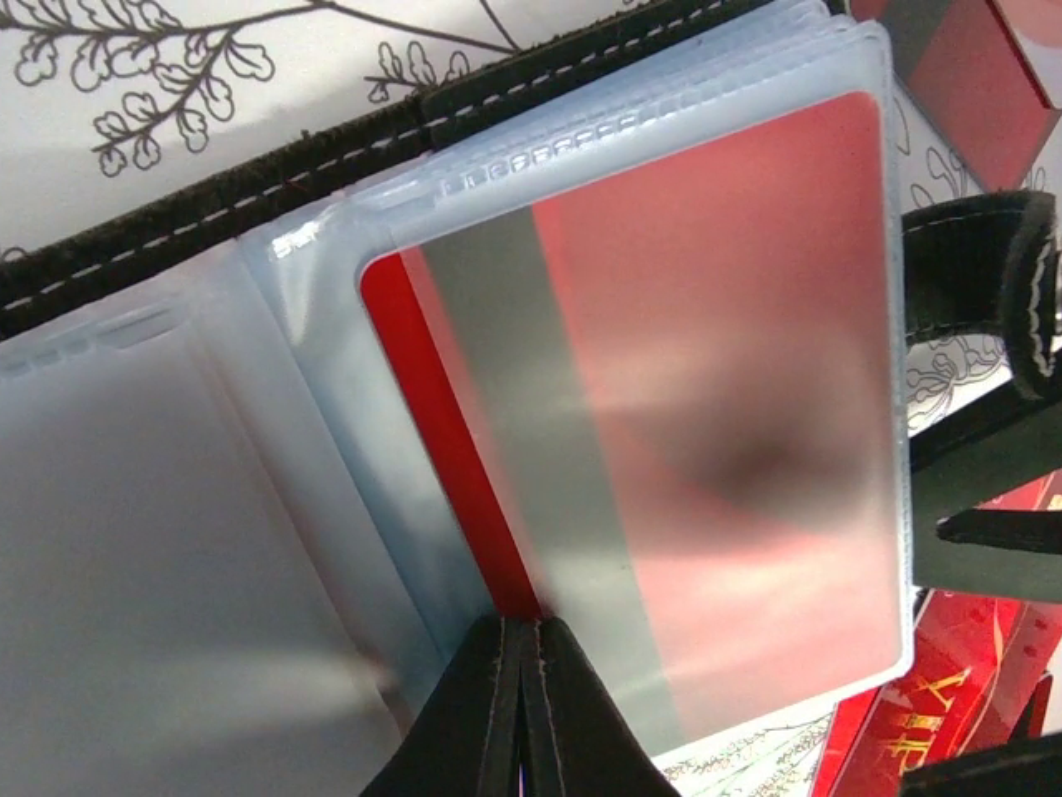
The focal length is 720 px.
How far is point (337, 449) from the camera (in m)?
0.074
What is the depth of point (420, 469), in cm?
7.7
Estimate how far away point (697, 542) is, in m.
0.091
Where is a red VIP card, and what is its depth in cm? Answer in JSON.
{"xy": [636, 336], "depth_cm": 7.7}
